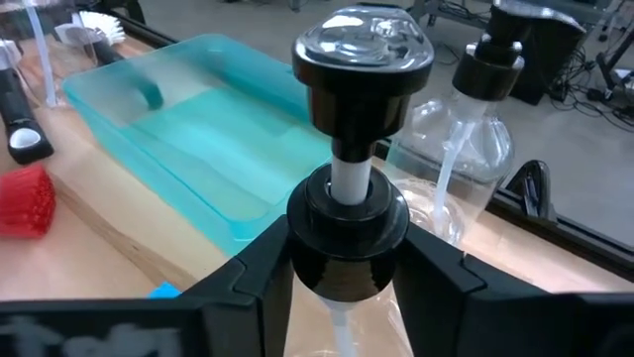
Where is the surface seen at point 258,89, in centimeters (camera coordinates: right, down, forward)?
(-7.2, -10.8, 40.3)

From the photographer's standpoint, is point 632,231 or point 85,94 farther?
point 632,231

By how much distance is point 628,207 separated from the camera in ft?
4.907

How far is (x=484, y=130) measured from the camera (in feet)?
0.594

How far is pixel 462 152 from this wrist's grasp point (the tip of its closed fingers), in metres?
0.114

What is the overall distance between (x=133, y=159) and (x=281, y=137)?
0.503 feet

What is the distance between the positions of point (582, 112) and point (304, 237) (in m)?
2.734

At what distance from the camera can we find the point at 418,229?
0.298ft

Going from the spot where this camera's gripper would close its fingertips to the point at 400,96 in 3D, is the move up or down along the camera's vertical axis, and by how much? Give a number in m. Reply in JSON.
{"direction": "up", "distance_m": 0.033}

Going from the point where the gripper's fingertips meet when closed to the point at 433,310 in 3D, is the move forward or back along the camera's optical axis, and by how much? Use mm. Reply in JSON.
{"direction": "back", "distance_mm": 38}

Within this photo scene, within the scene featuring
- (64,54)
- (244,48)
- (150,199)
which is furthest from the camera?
(64,54)

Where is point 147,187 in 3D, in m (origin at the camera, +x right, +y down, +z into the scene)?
(-0.156, 0.011, 0.297)

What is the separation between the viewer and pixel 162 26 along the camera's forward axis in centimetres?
259.1

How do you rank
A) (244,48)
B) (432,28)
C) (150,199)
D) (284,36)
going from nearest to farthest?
(150,199) < (244,48) < (284,36) < (432,28)

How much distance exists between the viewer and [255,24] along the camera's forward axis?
276.5 centimetres

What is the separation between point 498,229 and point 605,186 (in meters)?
1.830

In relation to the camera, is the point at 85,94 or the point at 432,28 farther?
the point at 432,28

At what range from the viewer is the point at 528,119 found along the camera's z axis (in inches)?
78.82

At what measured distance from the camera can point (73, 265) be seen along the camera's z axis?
9.36 inches

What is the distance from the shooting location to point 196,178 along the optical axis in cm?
31.1

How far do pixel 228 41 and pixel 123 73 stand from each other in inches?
4.98

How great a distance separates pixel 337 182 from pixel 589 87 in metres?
2.975

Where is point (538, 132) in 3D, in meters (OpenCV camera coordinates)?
(1.336, -0.260, 1.911)

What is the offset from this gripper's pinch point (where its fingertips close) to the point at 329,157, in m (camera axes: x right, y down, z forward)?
(0.004, -0.039, 0.243)

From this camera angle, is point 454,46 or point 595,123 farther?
point 454,46

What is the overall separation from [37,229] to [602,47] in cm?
347.0

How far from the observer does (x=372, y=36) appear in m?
0.066
